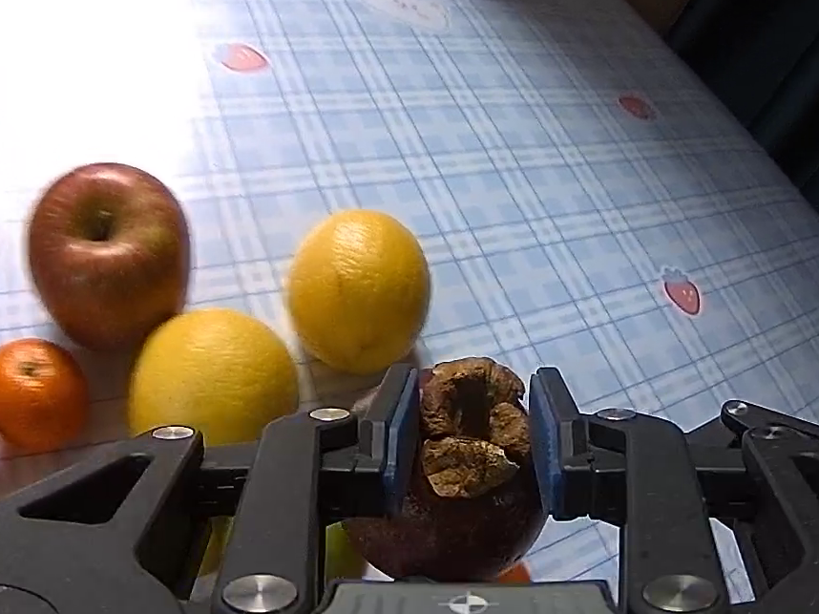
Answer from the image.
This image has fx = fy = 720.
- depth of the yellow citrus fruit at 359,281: 0.24 m
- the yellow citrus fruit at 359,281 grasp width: 0.05 m
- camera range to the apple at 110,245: 0.20 m
